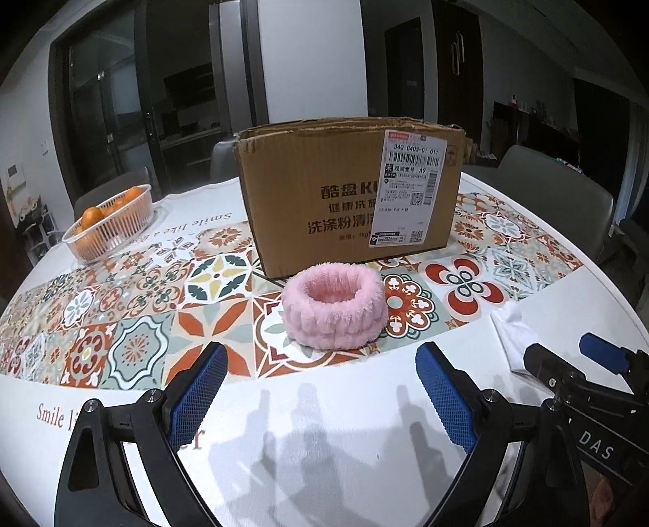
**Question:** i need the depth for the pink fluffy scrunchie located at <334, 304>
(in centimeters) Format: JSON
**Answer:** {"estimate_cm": 17}

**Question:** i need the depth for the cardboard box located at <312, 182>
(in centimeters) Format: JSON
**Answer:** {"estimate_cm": 21}

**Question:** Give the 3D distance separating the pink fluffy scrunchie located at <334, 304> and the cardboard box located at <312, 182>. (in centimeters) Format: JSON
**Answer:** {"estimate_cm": 11}

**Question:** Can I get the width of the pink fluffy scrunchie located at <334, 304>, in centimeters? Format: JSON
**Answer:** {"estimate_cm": 8}

